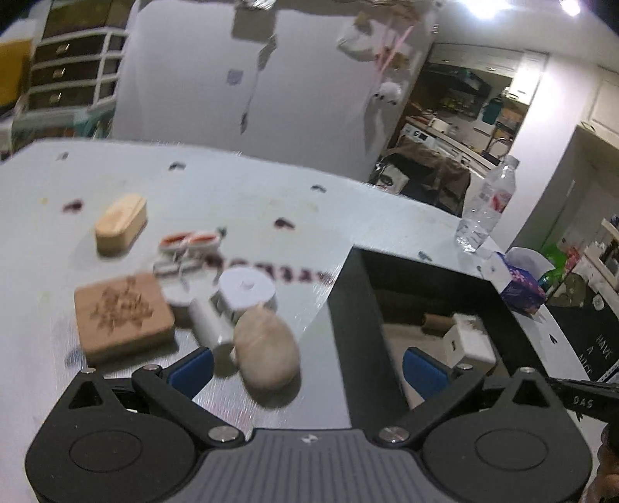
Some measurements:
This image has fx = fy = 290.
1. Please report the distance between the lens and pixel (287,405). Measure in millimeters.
195 mm
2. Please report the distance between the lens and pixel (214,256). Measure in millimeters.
289 mm
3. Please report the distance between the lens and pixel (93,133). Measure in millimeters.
705 mm
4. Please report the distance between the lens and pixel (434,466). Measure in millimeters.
47 mm
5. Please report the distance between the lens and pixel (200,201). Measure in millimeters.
361 mm
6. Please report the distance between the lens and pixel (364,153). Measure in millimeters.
1120 mm
